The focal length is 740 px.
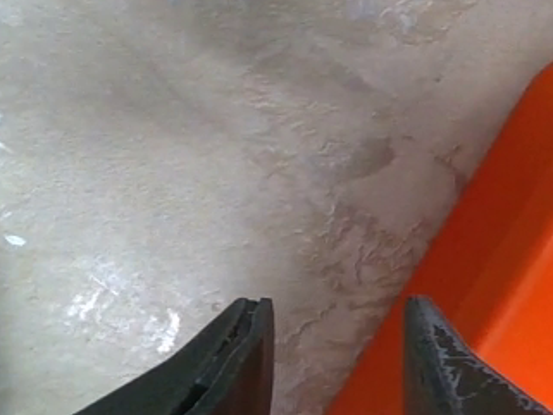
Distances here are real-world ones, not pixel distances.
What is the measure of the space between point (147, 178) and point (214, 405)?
0.102 m

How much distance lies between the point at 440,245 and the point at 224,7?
8.9 cm

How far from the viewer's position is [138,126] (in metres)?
0.183

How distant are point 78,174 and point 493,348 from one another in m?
0.105

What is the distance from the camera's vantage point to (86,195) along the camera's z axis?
0.612ft

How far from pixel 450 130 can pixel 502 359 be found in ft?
0.239

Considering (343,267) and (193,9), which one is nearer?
(193,9)

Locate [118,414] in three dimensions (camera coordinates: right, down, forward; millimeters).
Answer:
(-18, 24, 90)

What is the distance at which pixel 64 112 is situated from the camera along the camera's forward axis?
0.178 metres

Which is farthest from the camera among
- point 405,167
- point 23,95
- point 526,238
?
point 405,167

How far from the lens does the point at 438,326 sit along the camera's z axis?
4.78 inches

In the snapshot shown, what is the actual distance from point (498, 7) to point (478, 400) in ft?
0.436

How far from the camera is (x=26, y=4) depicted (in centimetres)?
16.8

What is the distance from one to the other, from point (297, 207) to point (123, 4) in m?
0.067

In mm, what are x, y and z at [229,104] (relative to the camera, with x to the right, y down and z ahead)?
(-11, -26, 186)

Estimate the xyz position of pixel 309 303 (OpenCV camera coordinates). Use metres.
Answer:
(0.010, 0.027, 0.212)

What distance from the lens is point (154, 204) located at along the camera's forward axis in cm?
19.1

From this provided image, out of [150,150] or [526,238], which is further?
[150,150]

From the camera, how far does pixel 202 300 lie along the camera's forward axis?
20.4 centimetres

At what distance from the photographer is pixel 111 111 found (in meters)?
0.180

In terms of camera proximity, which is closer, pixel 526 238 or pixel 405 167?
pixel 526 238

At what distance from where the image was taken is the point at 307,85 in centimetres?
18.8

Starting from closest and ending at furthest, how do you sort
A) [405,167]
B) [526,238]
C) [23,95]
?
[526,238]
[23,95]
[405,167]
